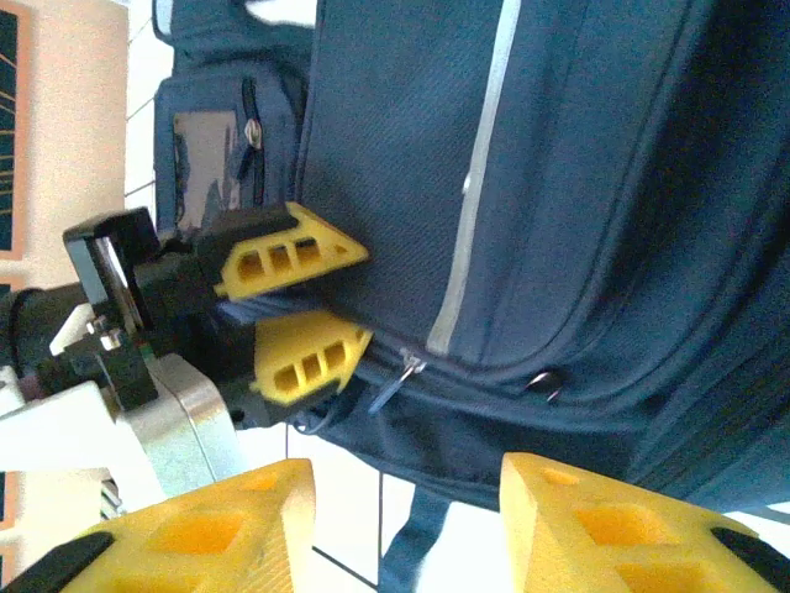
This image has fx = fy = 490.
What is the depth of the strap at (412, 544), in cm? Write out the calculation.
Physical span ~ 2.0 cm
Opposite edges: (395, 537), (428, 552)
Span in the image = sqrt((428 - 395)**2 + (552 - 537)**2) = 36 px
Depth = focal length * physical span / span in the image = 490 * 2.0 / 36 = 27.2 cm
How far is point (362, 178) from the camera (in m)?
0.196
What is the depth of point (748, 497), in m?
0.143
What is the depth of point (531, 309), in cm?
15.9
